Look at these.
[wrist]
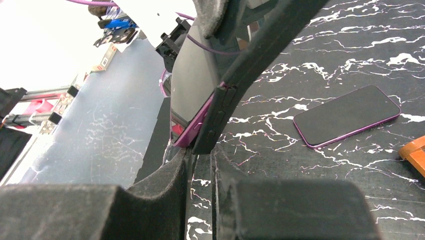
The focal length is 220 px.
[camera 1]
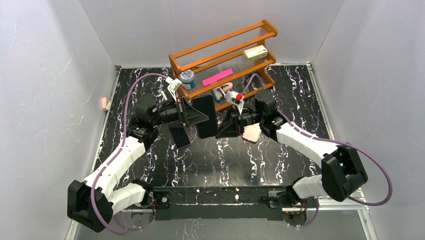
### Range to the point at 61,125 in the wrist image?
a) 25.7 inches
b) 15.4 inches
a) 25.7 inches

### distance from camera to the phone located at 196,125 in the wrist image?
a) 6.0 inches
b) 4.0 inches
b) 4.0 inches

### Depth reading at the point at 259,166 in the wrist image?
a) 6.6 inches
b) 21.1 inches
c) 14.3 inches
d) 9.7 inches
c) 14.3 inches

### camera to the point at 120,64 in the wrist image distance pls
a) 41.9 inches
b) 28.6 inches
b) 28.6 inches

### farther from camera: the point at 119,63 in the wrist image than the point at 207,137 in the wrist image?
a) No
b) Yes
b) Yes

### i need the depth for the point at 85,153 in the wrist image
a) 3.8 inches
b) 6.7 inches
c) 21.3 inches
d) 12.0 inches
c) 21.3 inches

